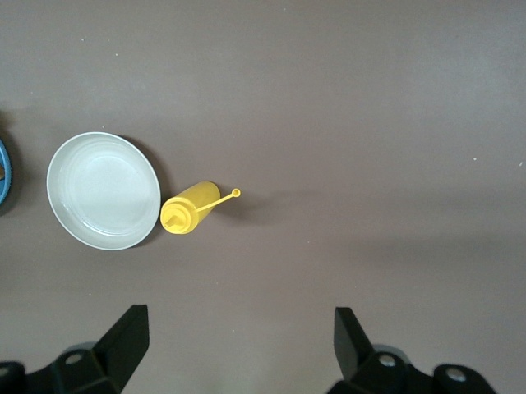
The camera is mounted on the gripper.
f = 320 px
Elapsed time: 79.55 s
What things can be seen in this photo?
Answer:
A white plate, a yellow squeeze bottle, part of a blue-rimmed round item, and two black gripper fingers.
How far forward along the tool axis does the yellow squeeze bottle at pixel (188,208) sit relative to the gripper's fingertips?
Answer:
~228 millimeters
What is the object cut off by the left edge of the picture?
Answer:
It is a round blue-rimmed item, perhaps a bowl or plate, with something brown in it.
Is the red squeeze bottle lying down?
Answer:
There's a squeeze bottle, but it's yellow, not red.
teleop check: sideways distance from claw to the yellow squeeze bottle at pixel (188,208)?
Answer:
80 millimeters to the left
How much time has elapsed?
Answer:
79.55 s
